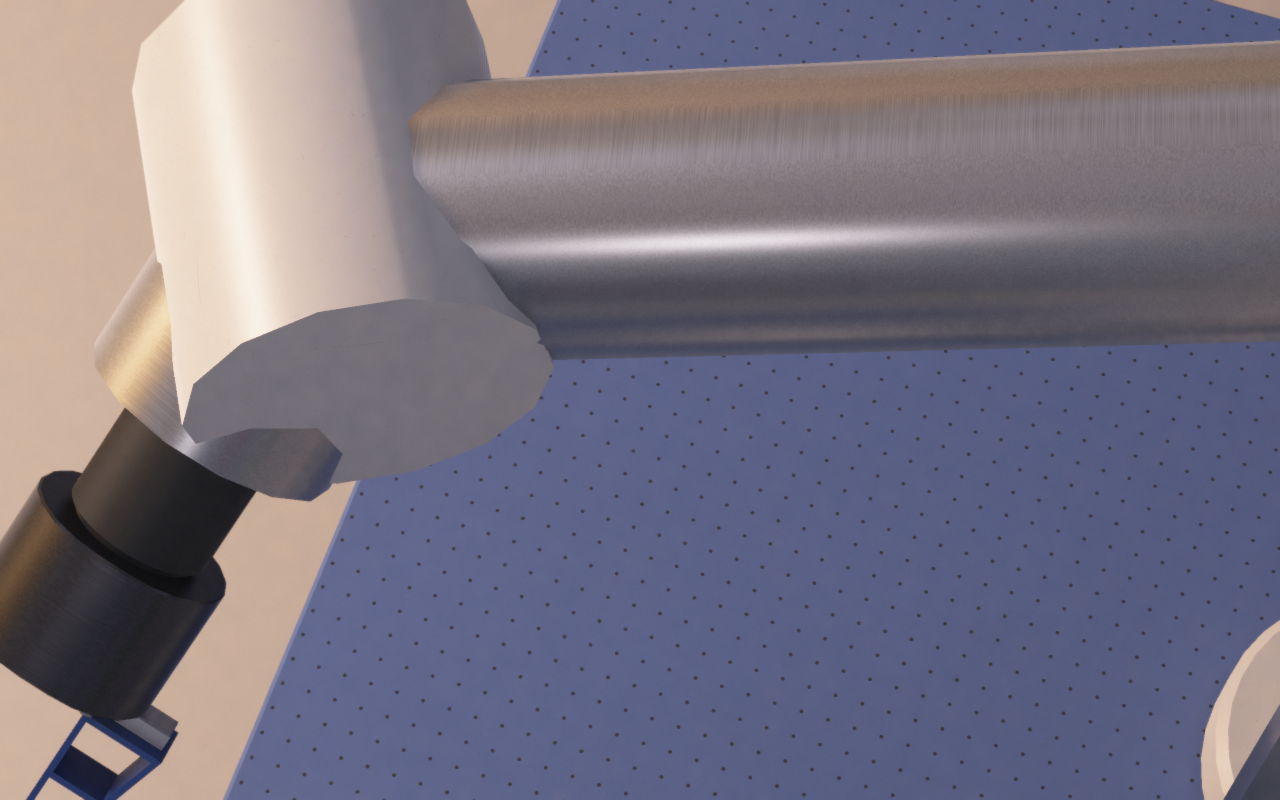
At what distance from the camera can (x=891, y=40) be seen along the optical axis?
130.1 centimetres

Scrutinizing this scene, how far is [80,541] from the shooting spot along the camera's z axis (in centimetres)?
85.8

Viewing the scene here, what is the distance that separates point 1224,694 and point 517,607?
276mm

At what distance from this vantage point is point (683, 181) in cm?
79.2

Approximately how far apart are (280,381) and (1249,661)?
0.471 metres

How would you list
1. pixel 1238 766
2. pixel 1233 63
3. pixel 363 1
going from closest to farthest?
pixel 1233 63, pixel 363 1, pixel 1238 766

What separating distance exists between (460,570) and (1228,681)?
0.992 ft

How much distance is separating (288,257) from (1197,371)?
54.4cm

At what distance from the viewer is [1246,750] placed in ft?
3.650

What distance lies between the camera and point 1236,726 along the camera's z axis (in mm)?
1117

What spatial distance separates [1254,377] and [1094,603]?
12.7cm

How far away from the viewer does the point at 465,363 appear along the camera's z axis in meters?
0.825

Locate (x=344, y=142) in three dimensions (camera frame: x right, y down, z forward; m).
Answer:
(-0.081, -0.070, 0.808)

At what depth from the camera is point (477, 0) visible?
2224mm

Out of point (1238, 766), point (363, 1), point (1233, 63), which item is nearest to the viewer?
point (1233, 63)

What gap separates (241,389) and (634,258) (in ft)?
0.376

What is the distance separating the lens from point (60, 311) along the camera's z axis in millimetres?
2088

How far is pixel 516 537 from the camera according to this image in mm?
1183

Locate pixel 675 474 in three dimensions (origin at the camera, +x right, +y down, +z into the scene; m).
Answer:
(0.014, 0.030, 1.198)

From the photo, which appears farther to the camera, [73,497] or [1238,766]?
[1238,766]

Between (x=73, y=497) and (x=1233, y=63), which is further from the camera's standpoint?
(x=73, y=497)

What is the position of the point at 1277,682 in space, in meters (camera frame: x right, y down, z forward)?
(0.243, 0.108, 1.126)
